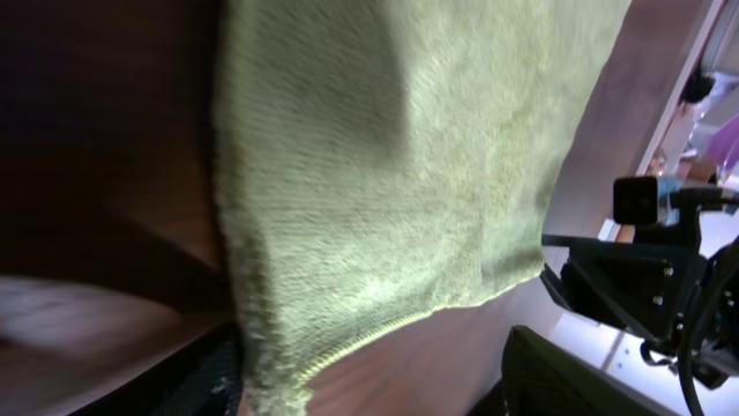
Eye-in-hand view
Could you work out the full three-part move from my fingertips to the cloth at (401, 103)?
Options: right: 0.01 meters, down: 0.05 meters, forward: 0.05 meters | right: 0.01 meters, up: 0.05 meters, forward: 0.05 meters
right: 0.01 meters, up: 0.05 meters, forward: 0.05 meters
